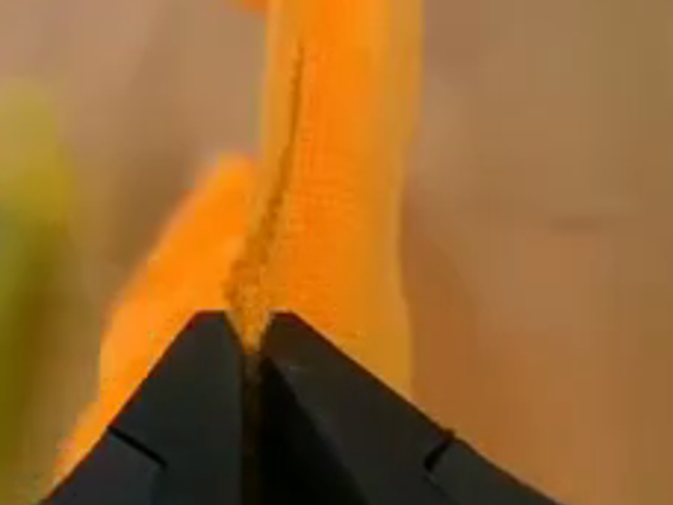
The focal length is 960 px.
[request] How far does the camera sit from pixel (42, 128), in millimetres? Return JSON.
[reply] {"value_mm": 494}
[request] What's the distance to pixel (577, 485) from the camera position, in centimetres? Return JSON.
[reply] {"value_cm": 37.1}
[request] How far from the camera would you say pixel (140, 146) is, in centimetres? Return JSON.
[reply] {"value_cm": 53.1}
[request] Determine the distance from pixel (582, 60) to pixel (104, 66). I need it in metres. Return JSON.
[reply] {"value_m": 0.278}
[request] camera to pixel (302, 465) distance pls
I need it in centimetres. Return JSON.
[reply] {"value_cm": 8.0}
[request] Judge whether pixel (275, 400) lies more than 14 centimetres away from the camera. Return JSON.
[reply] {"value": false}
